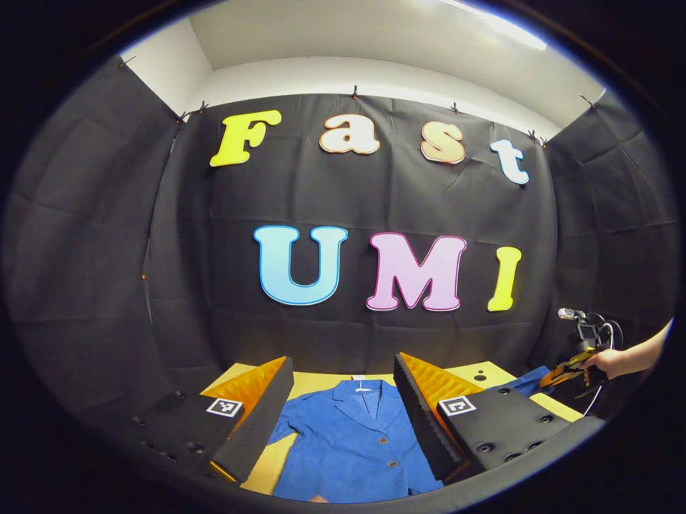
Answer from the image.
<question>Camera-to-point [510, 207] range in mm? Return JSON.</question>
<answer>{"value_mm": 746}</answer>
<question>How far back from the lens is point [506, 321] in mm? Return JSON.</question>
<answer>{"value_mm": 749}</answer>
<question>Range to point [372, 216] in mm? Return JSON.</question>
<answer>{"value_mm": 775}</answer>
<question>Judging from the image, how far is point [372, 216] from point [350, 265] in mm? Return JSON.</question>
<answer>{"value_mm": 208}</answer>
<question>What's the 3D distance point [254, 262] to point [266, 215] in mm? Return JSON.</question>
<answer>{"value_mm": 198}</answer>
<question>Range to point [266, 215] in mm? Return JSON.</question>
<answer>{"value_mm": 777}</answer>
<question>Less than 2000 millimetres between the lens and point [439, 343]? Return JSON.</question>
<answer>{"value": true}</answer>
